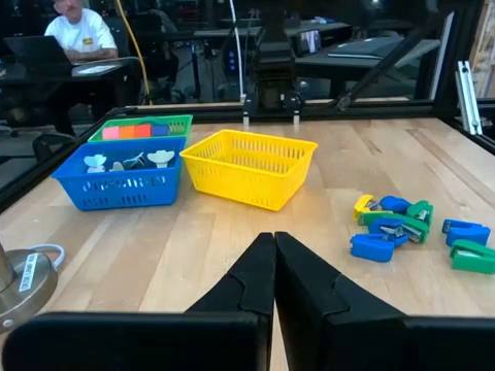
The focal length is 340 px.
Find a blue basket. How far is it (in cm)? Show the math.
Pixel: (144, 187)
Opposite edges: (56, 179), (179, 169)
Apparent span = √((179 - 56)² + (179 - 169)²) = 123 px
Physical span ≈ 14.6 cm
Distance = focal length × physical span / apparent span = 340 × 14.6 / 123 = 40.4 cm
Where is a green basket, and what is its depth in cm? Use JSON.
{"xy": [178, 123], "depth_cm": 58.8}
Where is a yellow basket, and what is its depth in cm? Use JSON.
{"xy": [248, 174], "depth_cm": 39.2}
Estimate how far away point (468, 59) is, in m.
0.63
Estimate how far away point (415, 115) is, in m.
0.70
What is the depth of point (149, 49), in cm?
284.0
